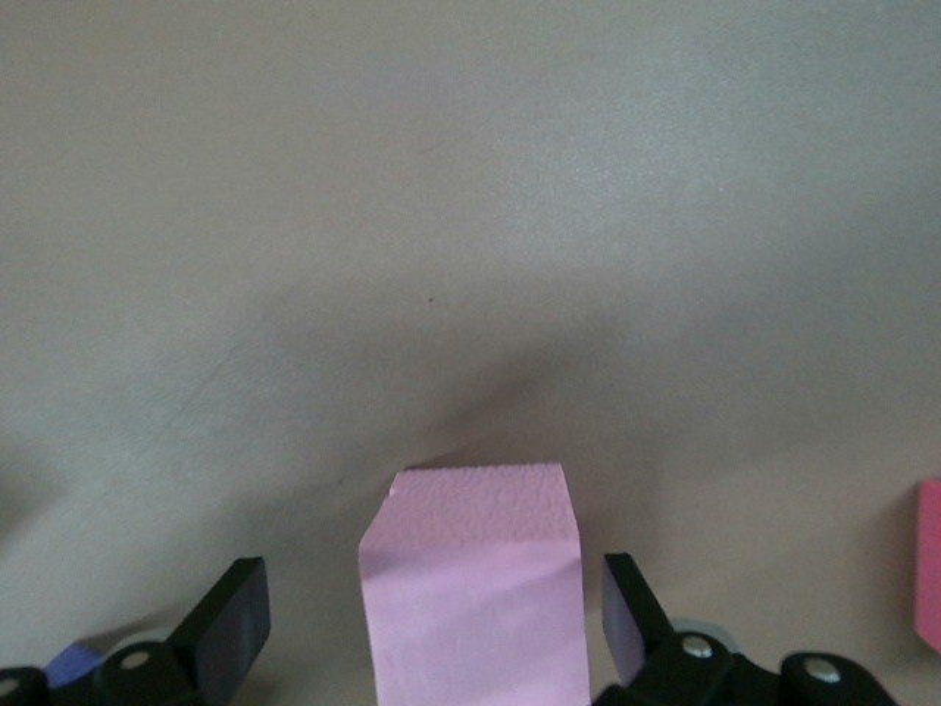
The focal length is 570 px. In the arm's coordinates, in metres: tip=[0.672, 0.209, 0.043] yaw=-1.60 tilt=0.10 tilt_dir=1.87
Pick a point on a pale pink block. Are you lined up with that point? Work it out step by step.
Pale pink block: at (468, 550)
Spot straight below the gripper: (436, 562)
Error right in the picture ≈ 0.011 m
Error up in the picture ≈ 0.013 m
Picture right, in the arm's axes = (cos(yaw), sin(yaw)) = (cos(-1.60), sin(-1.60)) = (-0.029, -1.000)
Picture up, in the arm's axes = (-sin(yaw), cos(yaw)) = (1.000, -0.029)
Move = error right · picture right + error up · picture up = 0.011 · (-0.029, -1.000) + 0.013 · (1.000, -0.029) = (0.013, -0.011) m
Target = tip + move = (0.672, 0.209) + (0.013, -0.011) = (0.685, 0.198) m
Length of the move = √(0.013² + (-0.011)²) = 0.017 m
Lined up (within 0.02 m)? 0.017 < 0.02, so yes
